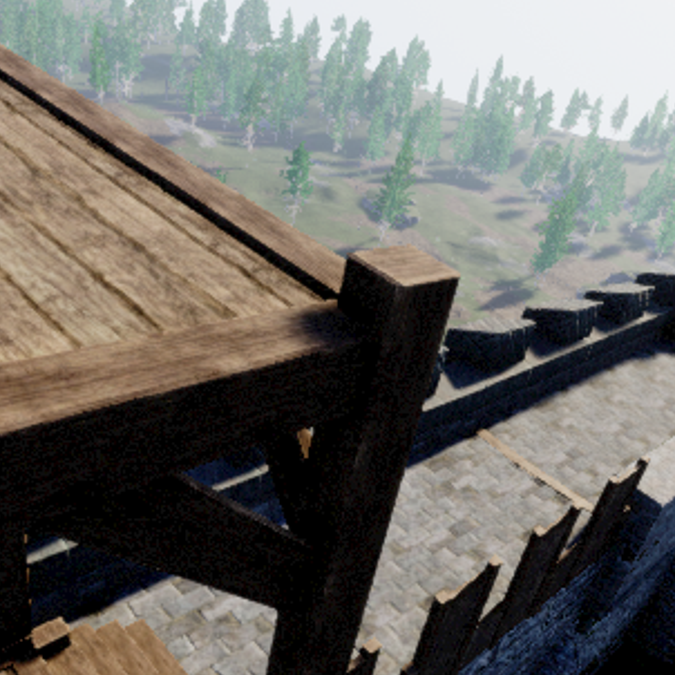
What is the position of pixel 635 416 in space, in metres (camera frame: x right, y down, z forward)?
(6.99, 1.88, 15.78)

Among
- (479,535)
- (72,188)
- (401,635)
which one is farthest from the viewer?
(479,535)

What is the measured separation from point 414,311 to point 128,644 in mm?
7454

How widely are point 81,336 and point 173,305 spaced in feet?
1.14

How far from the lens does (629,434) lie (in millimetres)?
15005

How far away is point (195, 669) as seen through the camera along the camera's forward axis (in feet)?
27.8

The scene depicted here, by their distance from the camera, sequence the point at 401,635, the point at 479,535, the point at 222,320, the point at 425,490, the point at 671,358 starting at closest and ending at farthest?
1. the point at 222,320
2. the point at 401,635
3. the point at 479,535
4. the point at 425,490
5. the point at 671,358

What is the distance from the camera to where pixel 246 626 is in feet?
29.9

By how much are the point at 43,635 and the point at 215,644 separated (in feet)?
6.66

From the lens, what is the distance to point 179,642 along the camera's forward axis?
876cm

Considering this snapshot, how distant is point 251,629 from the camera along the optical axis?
9087 mm

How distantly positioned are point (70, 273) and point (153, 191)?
949mm

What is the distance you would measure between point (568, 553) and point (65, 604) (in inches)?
268

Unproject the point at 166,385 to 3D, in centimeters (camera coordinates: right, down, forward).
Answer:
(-43, 14, 195)

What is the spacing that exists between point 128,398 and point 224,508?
0.69 meters

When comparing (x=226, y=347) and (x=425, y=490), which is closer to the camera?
(x=226, y=347)

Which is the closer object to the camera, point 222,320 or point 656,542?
point 222,320

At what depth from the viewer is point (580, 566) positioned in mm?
10982

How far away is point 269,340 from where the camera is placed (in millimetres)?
2253

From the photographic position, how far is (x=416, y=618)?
377 inches

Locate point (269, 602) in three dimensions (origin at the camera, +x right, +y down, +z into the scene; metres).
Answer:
(-0.27, 1.09, 2.88)

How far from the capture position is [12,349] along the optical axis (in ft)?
6.77
